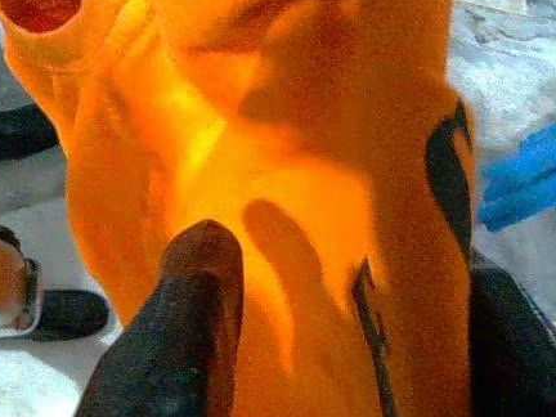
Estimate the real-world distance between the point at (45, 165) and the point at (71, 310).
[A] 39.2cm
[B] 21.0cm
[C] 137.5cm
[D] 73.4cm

[B]

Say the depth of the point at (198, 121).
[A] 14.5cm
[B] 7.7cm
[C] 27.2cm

[A]

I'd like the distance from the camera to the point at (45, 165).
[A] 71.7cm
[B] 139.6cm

[A]

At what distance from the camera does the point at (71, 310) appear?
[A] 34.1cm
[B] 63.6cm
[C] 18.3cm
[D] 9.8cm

[B]

